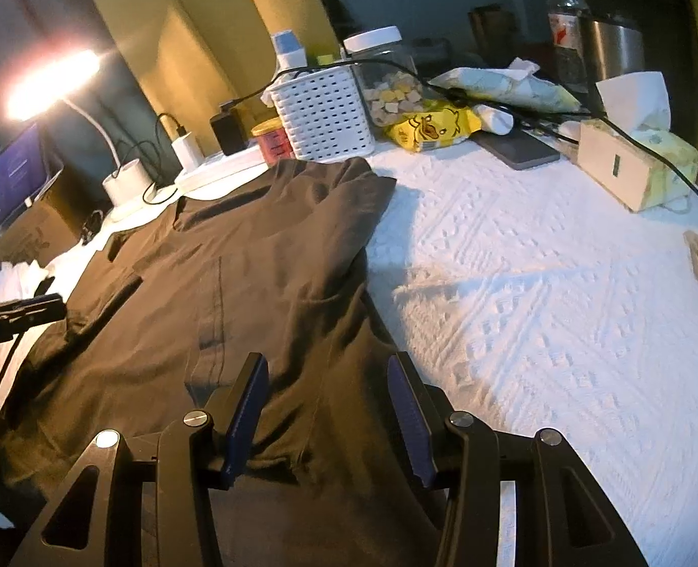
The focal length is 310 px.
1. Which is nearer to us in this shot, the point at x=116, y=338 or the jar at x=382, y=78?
the point at x=116, y=338
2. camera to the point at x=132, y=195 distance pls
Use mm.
475 mm
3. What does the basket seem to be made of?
white plastic
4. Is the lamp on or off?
on
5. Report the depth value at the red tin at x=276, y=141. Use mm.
369 mm
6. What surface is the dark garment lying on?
a table with a white textured cloth
